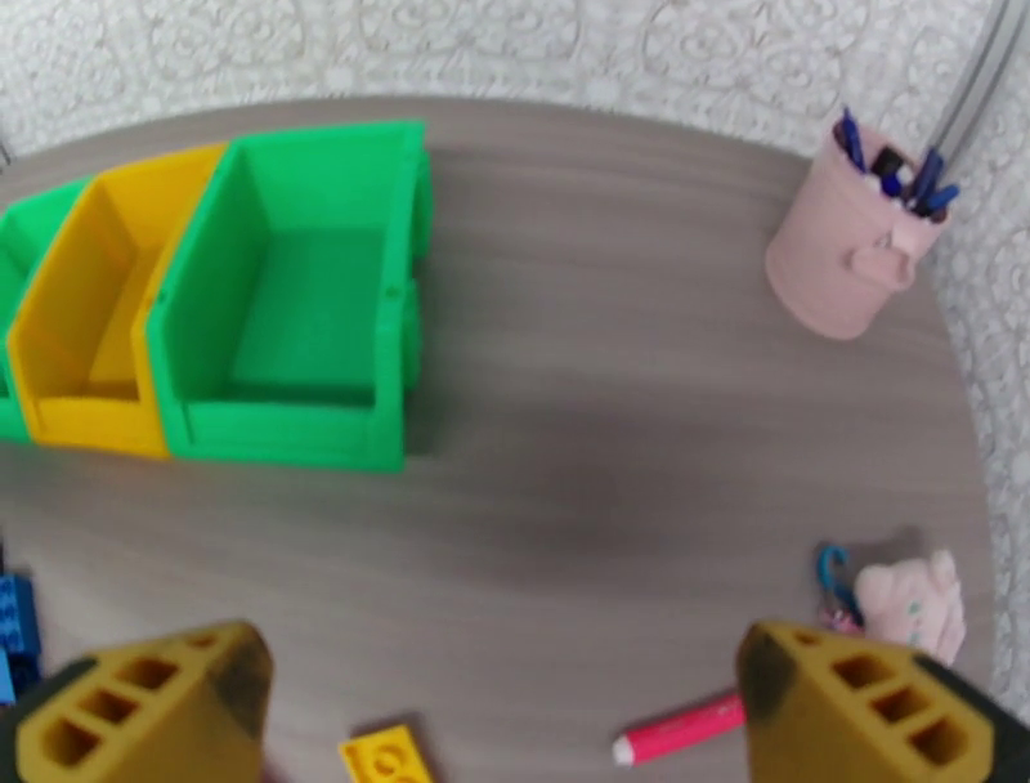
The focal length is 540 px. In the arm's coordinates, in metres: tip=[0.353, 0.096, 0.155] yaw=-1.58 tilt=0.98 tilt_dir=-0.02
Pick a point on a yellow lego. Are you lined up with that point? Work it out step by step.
Yellow lego: pixel (384, 756)
Spot straight below the gripper: (513, 667)
Offset right in the image ≈ -0.056 m
Offset up in the image ≈ -0.046 m
Image right, in the arm's axes = (cos(yaw), sin(yaw)) = (cos(-1.58), sin(-1.58)) = (-0.009, -1.000)
Image up, in the arm's axes = (-sin(yaw), cos(yaw)) = (1.000, -0.009)
Move = offset right · image right + offset up · image up = -0.056 · (-0.009, -1.000) + (-0.046) · (1.000, -0.009) = (-0.045, 0.056) m
New position = tip + move = (0.353, 0.096) + (-0.045, 0.056) = (0.308, 0.152) m
Distance to move = √((-0.045)² + 0.056²) = 0.072 m
Lined up (within 0.02 m)? 0.072 ≥ 0.02, so no
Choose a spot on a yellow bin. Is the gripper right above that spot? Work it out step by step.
Yellow bin: pixel (76, 338)
Spot straight below the gripper: (513, 667)
Offset right in the image ≈ -0.279 m
Offset up in the image ≈ 0.155 m
Image right, in the arm's axes = (cos(yaw), sin(yaw)) = (cos(-1.58), sin(-1.58)) = (-0.009, -1.000)
Image up, in the arm's axes = (-sin(yaw), cos(yaw)) = (1.000, -0.009)
Move = offset right · image right + offset up · image up = -0.279 · (-0.009, -1.000) + 0.155 · (1.000, -0.009) = (0.158, 0.278) m
New position = tip + move = (0.353, 0.096) + (0.158, 0.278) = (0.511, 0.374) m
Distance to move = √(0.158² + 0.278²) = 0.320 m
Lined up (within 0.02 m)? 0.320 ≥ 0.02, so no
